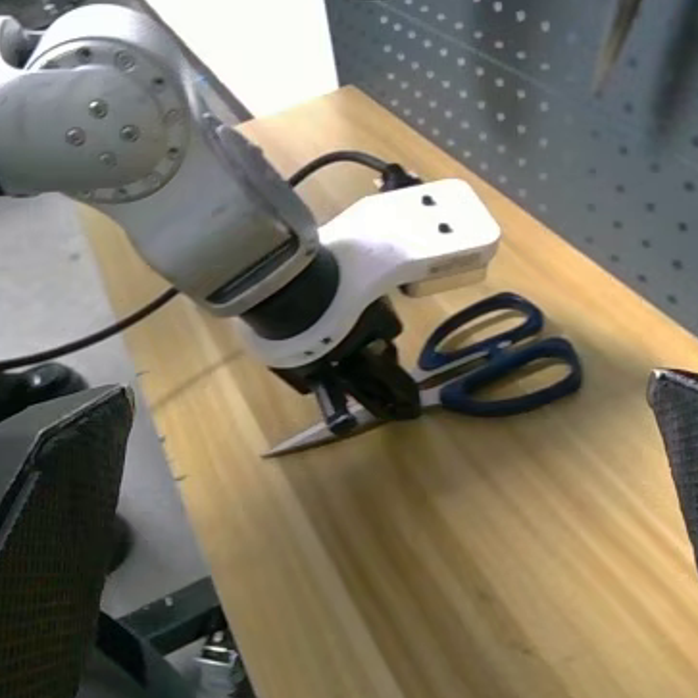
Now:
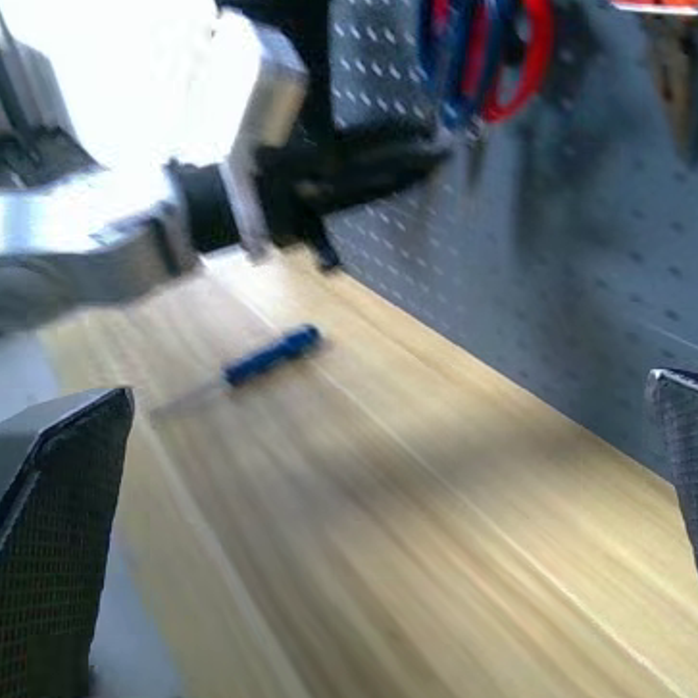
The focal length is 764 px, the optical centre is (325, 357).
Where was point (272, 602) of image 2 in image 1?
[337, 543]
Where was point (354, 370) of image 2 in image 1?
hidden
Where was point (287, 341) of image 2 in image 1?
hidden
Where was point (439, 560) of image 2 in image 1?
[535, 508]
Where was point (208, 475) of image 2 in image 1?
[262, 379]
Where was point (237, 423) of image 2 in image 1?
hidden
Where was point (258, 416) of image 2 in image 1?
hidden
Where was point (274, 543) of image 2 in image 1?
[338, 468]
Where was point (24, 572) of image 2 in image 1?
on the gripper
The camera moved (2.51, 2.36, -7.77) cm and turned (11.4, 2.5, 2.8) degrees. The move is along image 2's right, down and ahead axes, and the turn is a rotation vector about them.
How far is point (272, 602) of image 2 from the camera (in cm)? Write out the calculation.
Match in image 1: (337, 543)
Lens distortion: small
Corrected for the turn = (337, 543) rotated by (-11.4, -2.5, -2.8) degrees = (317, 715)
Shift in y = 715 - 602 = 113 px
Pixels from centre = 715 - 357 = 358 px
Depth = (focal length * move down - pixels from centre * move ahead) / shift = (764 * 2.36 - 358 * (-7.77)) / 113 = (1803.04 - (-2781.66)) / 113 = 4584.7 / 113 = 40.6 cm
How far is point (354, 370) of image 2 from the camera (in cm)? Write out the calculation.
Match in image 1: hidden, so can't triangulate
Depth: about 59.6 cm
